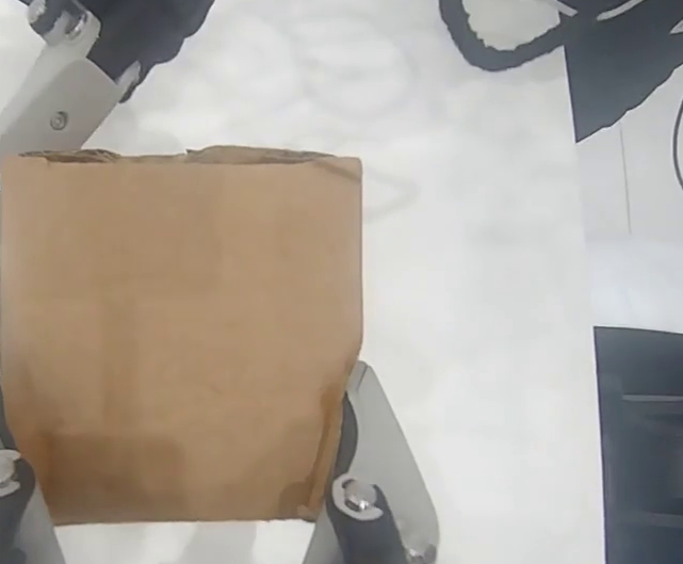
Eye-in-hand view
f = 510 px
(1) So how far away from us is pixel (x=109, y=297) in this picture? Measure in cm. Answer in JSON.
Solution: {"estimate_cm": 10.7}
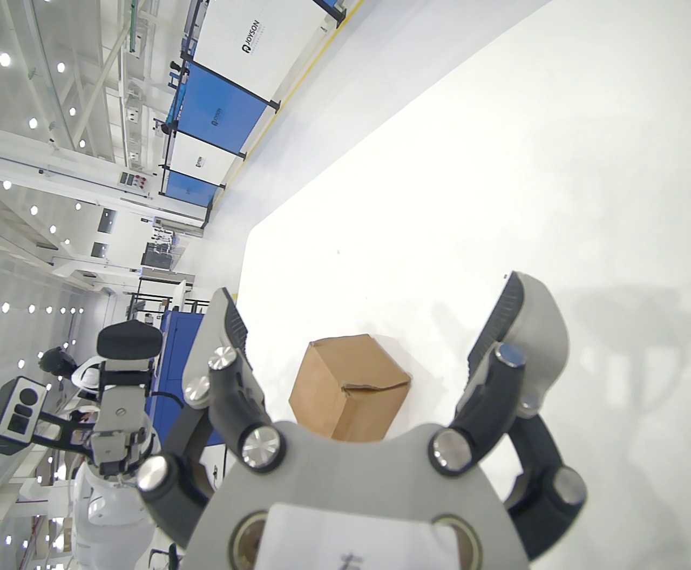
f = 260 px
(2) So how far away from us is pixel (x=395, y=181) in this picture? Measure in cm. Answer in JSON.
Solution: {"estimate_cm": 34.5}
